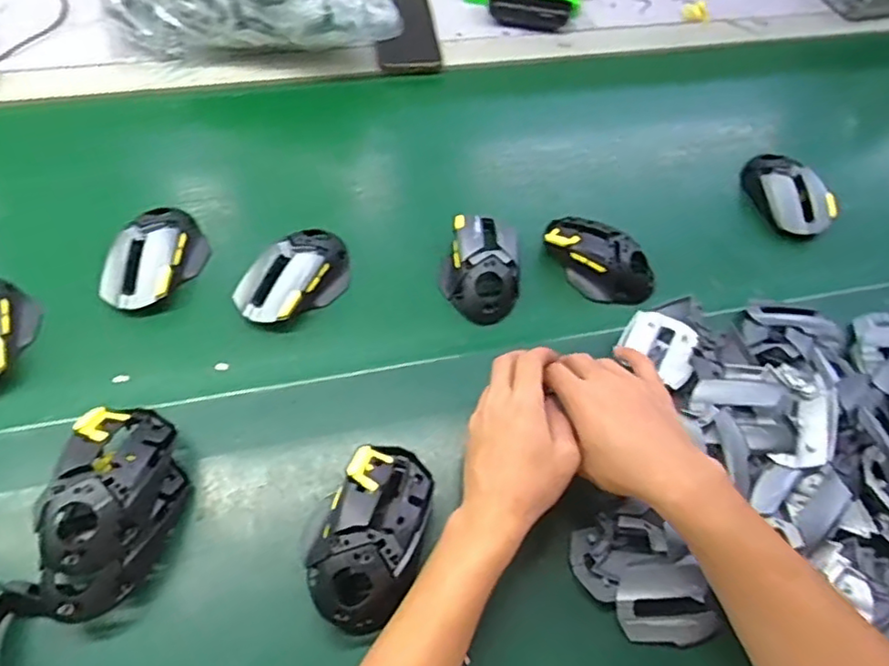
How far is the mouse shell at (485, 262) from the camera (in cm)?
60.0
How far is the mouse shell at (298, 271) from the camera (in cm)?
57.5
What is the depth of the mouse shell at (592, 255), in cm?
62.0
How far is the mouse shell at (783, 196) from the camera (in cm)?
69.4
